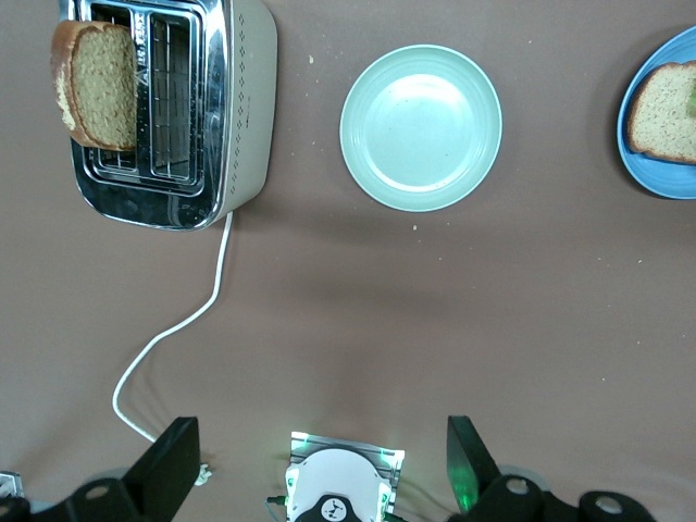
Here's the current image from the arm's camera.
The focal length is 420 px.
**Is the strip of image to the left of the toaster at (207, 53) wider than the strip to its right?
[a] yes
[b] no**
[b]

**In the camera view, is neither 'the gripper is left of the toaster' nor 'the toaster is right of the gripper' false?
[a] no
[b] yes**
[a]

